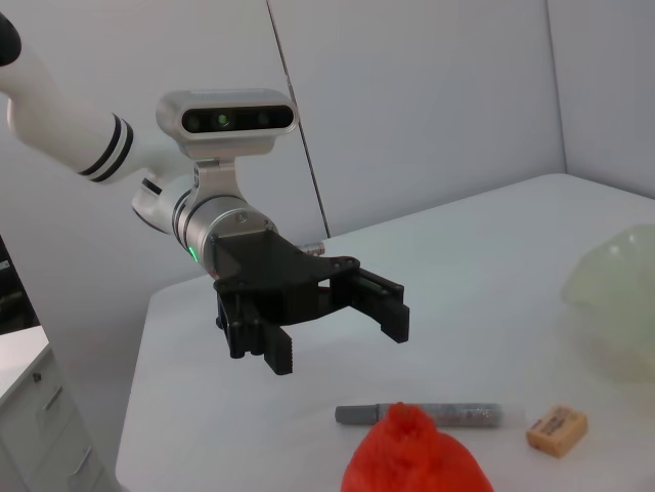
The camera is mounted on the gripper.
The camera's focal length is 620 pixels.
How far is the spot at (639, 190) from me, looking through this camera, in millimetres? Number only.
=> 759
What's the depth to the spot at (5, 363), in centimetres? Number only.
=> 134.8
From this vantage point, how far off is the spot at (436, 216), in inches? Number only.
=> 33.0
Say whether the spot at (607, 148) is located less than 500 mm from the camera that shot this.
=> Nope
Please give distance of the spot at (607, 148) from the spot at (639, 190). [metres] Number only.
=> 0.073
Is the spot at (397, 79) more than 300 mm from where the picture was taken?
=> Yep
